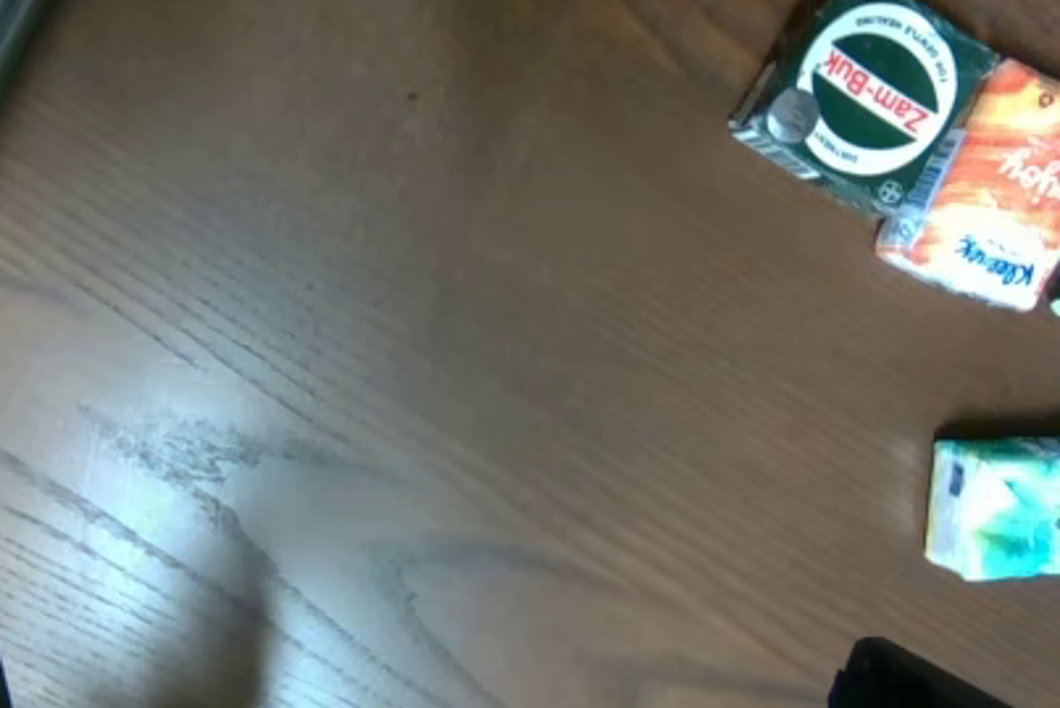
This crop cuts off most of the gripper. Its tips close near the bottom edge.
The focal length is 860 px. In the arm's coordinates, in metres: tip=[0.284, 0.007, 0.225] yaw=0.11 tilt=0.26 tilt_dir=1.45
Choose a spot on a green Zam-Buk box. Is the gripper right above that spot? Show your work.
Green Zam-Buk box: at (861, 103)
Spot straight below the gripper: (373, 352)
Offset right in the image ≈ 0.165 m
Offset up in the image ≈ 0.090 m
Image right, in the arm's axes = (cos(yaw), sin(yaw)) = (cos(0.11), sin(0.11)) = (0.994, 0.110)
Image up, in the arm's axes = (-sin(yaw), cos(yaw)) = (-0.110, 0.994)
Move = offset right * image right + offset up * image up = 0.165 * (0.994, 0.110) + 0.090 * (-0.110, 0.994) = (0.154, 0.108) m
Target = tip + move = (0.284, 0.007) + (0.154, 0.108) = (0.438, 0.115) m
Length of the move = sqrt(0.154^2 + 0.108^2) = 0.188 m
Lined up (within 0.02 m)? 0.188 >= 0.02, so no
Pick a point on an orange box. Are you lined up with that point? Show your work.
Orange box: at (1011, 177)
Spot straight below the gripper: (373, 352)
Offset right in the image ≈ 0.218 m
Offset up in the image ≈ 0.068 m
Image right, in the arm's axes = (cos(yaw), sin(yaw)) = (cos(0.11), sin(0.11)) = (0.994, 0.110)
Image up, in the arm's axes = (-sin(yaw), cos(yaw)) = (-0.110, 0.994)
Move = offset right * image right + offset up * image up = 0.218 * (0.994, 0.110) + 0.068 * (-0.110, 0.994) = (0.209, 0.092) m
Target = tip + move = (0.284, 0.007) + (0.209, 0.092) = (0.493, 0.099) m
Length of the move = sqrt(0.209^2 + 0.092^2) = 0.228 m
Lined up (within 0.02 m)? 0.228 >= 0.02, so no
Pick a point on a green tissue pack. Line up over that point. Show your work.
Green tissue pack: at (1045, 498)
Spot straight below the gripper: (373, 352)
Offset right in the image ≈ 0.252 m
Offset up in the image ≈ -0.049 m
Image right, in the arm's axes = (cos(yaw), sin(yaw)) = (cos(0.11), sin(0.11)) = (0.994, 0.110)
Image up, in the arm's axes = (-sin(yaw), cos(yaw)) = (-0.110, 0.994)
Move = offset right * image right + offset up * image up = 0.252 * (0.994, 0.110) + (-0.049) * (-0.110, 0.994) = (0.256, -0.021) m
Target = tip + move = (0.284, 0.007) + (0.256, -0.021) = (0.540, -0.014) m
Length of the move = sqrt(0.256^2 + (-0.021)^2) = 0.257 m
Already lined up (within 0.02 m)? 0.257 >= 0.02, so no
